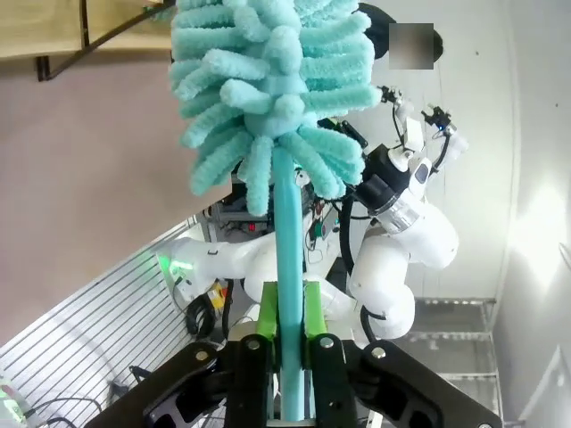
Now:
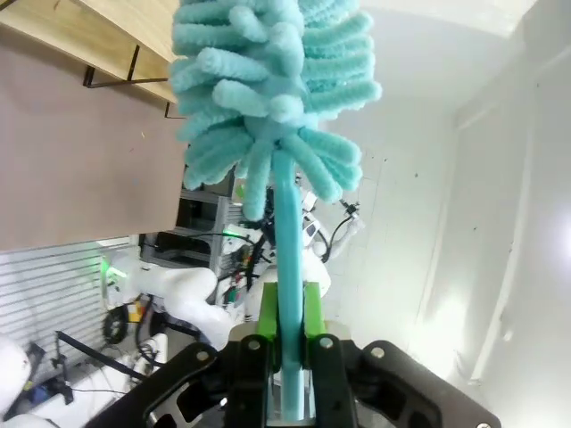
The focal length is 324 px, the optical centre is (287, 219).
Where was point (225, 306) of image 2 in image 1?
[313, 243]
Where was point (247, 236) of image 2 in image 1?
hidden
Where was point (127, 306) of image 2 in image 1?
[206, 293]
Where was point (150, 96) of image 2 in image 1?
[144, 52]
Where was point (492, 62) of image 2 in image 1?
out of view
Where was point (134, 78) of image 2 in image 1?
[92, 40]
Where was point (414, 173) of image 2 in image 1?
[474, 51]
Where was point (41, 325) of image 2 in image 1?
[113, 360]
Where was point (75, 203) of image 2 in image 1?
[93, 224]
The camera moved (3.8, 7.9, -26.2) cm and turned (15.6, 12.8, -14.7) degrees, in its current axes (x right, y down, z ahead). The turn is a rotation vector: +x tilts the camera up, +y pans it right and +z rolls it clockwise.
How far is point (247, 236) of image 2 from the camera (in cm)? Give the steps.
Same point in image 1: hidden, so can't triangulate
Estimated depth ≈ 225.2 cm
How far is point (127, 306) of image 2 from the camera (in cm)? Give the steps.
Same point in image 1: (206, 293)
Lens distortion: too large to triangulate
Estimated depth ≈ 117.3 cm
